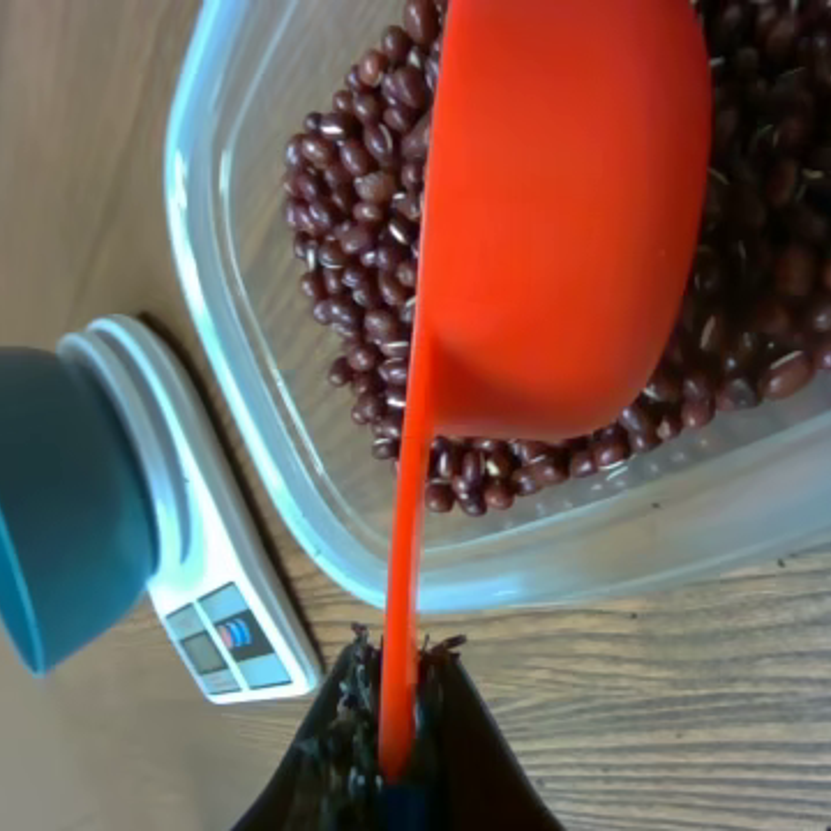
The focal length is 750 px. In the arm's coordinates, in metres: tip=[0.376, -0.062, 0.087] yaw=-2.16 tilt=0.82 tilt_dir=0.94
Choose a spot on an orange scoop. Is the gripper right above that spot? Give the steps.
Orange scoop: at (571, 130)
Where the gripper would land: (764, 457)
Gap right in the picture ≈ -0.001 m
Gap up in the picture ≈ 0.066 m
Picture right, in the arm's axes = (cos(yaw), sin(yaw)) = (cos(-2.16), sin(-2.16)) = (-0.556, -0.831)
Picture up, in the arm's axes = (-sin(yaw), cos(yaw)) = (0.831, -0.556)
Move = gap right × picture right + gap up × picture up = -0.001 × (-0.556, -0.831) + 0.066 × (0.831, -0.556) = (0.055, -0.036) m
Target = tip + move = (0.376, -0.062) + (0.055, -0.036) = (0.431, -0.098) m
Distance to move = √(0.055² + (-0.036)²) = 0.066 m
Lined up (within 0.02 m)? 0.066 ≥ 0.02, so no
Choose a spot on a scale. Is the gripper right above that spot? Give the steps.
Scale: at (218, 592)
Where the gripper would land: (764, 457)
Gap right in the picture ≈ -0.235 m
Gap up in the picture ≈ -0.154 m
Picture right, in the arm's axes = (cos(yaw), sin(yaw)) = (cos(-2.16), sin(-2.16)) = (-0.556, -0.831)
Picture up, in the arm's axes = (-sin(yaw), cos(yaw)) = (0.831, -0.556)
Move = gap right × picture right + gap up × picture up = -0.235 × (-0.556, -0.831) + (-0.154) × (0.831, -0.556) = (0.003, 0.281) m
Target = tip + move = (0.376, -0.062) + (0.003, 0.281) = (0.379, 0.219) m
Distance to move = √(0.003² + 0.281²) = 0.281 m
Lined up (within 0.02 m)? 0.281 ≥ 0.02, so no
